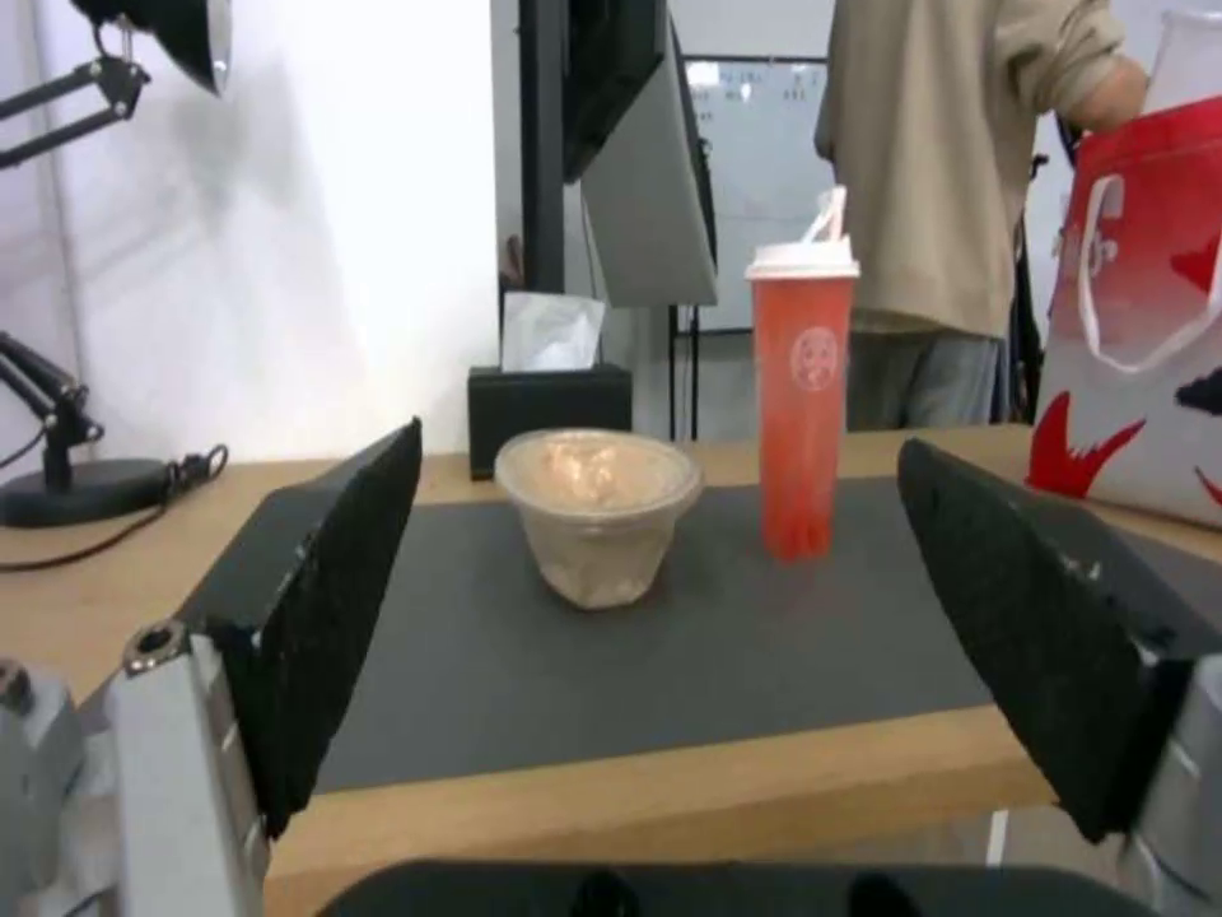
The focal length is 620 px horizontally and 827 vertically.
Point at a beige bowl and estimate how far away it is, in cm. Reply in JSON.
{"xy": [587, 545], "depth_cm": 38.8}
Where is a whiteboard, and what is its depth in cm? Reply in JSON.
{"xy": [758, 106], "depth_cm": 279.9}
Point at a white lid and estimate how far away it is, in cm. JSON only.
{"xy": [816, 256], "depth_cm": 46.0}
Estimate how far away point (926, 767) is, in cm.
29.0
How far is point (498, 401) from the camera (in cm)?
72.4
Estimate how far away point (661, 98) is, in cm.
172.2
